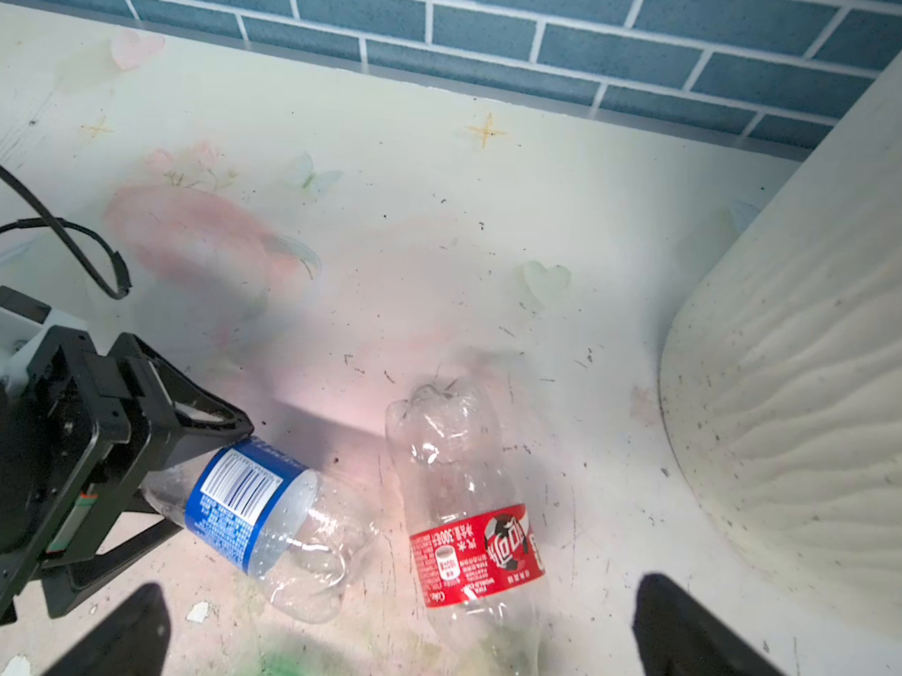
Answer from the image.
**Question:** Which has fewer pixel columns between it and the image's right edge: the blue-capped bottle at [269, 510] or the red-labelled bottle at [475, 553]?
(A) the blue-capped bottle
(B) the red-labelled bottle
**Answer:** B

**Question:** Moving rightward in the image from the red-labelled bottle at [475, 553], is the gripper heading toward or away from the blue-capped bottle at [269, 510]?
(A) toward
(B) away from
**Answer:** B

